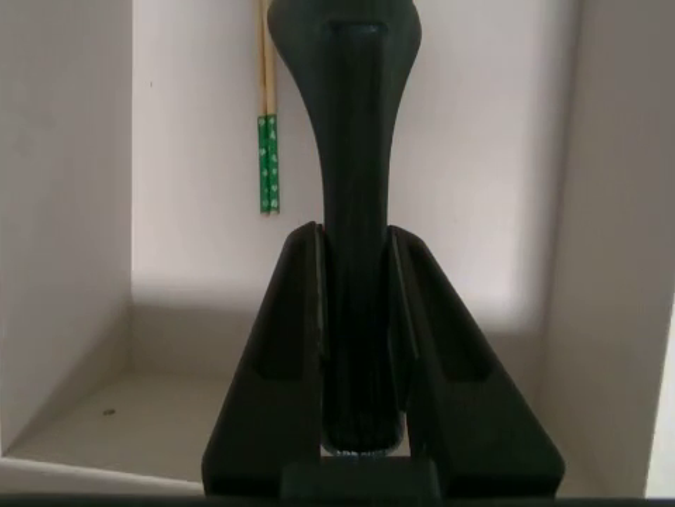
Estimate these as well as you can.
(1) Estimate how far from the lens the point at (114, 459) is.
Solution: About 22.8 cm from the camera.
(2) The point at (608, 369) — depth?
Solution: I'd estimate 23.3 cm.
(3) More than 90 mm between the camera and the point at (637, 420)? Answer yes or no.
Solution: yes
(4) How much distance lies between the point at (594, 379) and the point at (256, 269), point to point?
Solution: Close to 21.5 cm.
